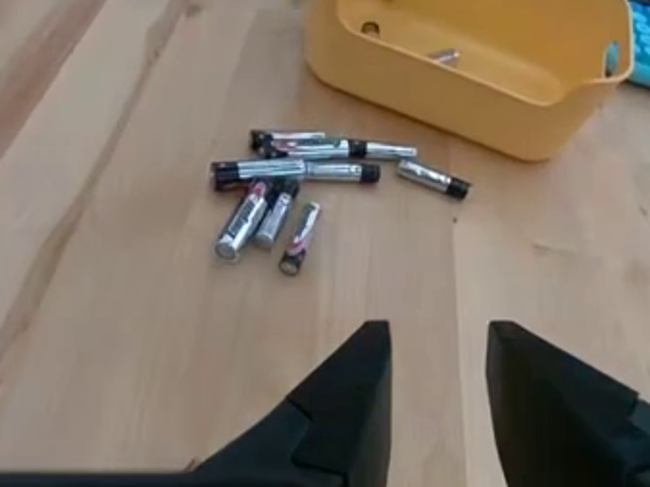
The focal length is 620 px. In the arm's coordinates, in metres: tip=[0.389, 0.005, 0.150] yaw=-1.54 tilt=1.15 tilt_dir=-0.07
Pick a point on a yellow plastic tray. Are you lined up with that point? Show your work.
Yellow plastic tray: at (466, 29)
Spot straight below the gripper: below the picture
Offset right in the picture ~ 0.086 m
Offset up in the picture ~ 0.397 m
Picture right, in the arm's axes = (cos(yaw), sin(yaw)) = (cos(-1.54), sin(-1.54)) = (0.031, -1.000)
Picture up, in the arm's axes = (-sin(yaw), cos(yaw)) = (1.000, 0.031)
Move = offset right * picture right + offset up * picture up = 0.086 * (0.031, -1.000) + 0.397 * (1.000, 0.031) = (0.400, -0.074) m
Target = tip + move = (0.389, 0.005) + (0.400, -0.074) = (0.789, -0.069) m
Length of the move = sqrt(0.400**2 + (-0.074)**2) = 0.407 m
Lined up (within 0.02 m)? 0.407 >= 0.02, so no
